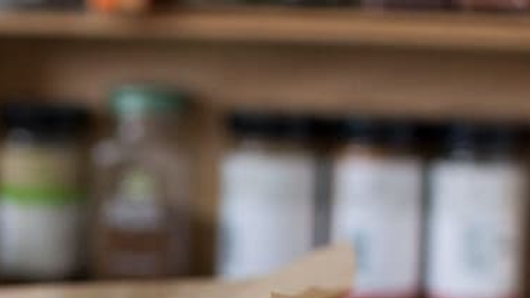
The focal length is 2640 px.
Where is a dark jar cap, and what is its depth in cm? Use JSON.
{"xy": [489, 137], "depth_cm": 137.0}
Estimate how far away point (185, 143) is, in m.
1.513
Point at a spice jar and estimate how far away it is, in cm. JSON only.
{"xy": [479, 225], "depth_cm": 138.0}
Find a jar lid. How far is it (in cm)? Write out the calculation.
Location: (271, 126)
Endpoints: (227, 121), (318, 129)
Size in the image = sqrt((318 - 227)**2 + (129 - 121)**2) = 91 px
Physical size ~ 4.9 cm
Distance = focal length * physical size / size in the image = 2640 * 4.9 / 91 = 142.2 cm
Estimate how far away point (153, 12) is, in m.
1.433
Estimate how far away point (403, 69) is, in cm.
147.0
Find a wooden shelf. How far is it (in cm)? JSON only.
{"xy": [275, 29], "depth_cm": 140.7}
